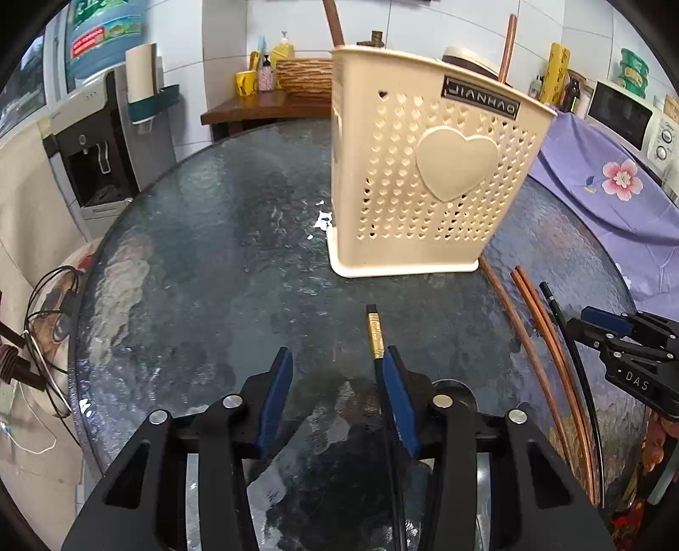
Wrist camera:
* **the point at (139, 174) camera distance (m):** 0.57
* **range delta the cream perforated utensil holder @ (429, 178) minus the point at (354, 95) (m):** 0.04
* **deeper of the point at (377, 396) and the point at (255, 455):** point at (377, 396)
